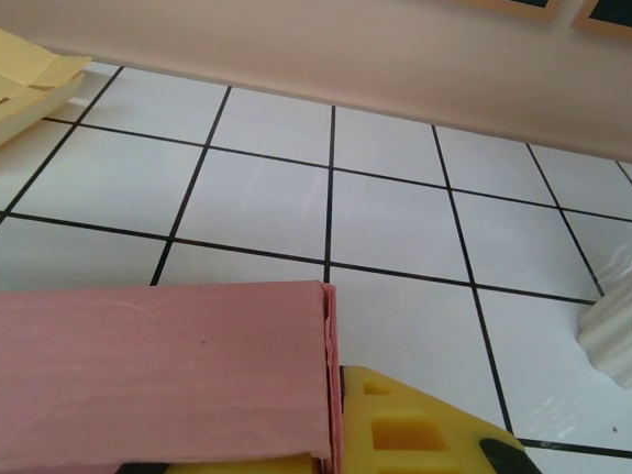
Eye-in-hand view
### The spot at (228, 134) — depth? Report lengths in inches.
Close to 14.0 in.

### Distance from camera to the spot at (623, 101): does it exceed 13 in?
yes

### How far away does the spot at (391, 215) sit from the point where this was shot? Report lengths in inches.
That's 12.8 in.

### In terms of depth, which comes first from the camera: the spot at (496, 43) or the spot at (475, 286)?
The spot at (475, 286).

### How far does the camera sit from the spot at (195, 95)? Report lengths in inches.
That's 15.3 in.

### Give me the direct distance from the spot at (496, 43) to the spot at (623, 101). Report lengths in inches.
Roughly 6.2 in.

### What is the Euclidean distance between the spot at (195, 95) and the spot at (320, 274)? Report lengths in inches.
It's about 8.6 in.

